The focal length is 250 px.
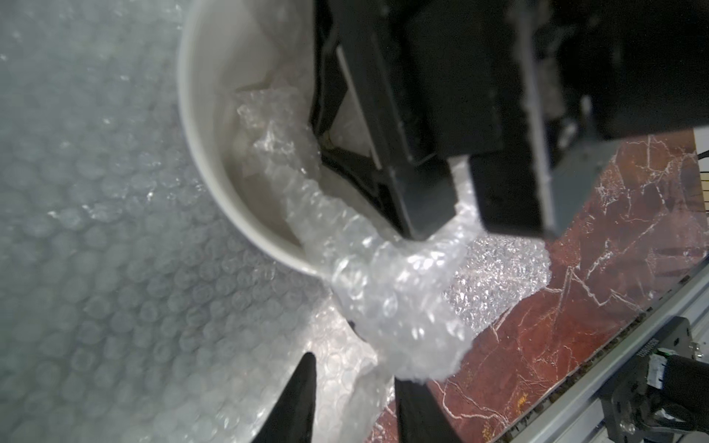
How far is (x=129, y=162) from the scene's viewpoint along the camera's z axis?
0.383 ft

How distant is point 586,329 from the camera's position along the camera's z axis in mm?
259

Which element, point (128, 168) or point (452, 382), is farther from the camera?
point (452, 382)

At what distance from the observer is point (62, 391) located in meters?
0.11

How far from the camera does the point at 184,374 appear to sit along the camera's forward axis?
122mm

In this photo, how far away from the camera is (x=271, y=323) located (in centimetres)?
13.8

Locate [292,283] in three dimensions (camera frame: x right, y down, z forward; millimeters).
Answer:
(-35, 34, 143)

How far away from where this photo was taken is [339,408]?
0.15m

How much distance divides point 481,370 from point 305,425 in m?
0.18

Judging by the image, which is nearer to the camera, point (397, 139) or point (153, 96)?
point (397, 139)

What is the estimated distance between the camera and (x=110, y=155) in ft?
0.37

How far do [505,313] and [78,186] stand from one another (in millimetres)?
288

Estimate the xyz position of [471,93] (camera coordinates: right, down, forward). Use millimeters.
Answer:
(21, -21, 44)

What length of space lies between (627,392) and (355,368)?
0.33 m

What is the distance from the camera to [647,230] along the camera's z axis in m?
0.32

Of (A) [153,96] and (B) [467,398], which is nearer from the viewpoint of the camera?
(A) [153,96]

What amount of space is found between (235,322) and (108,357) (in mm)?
53
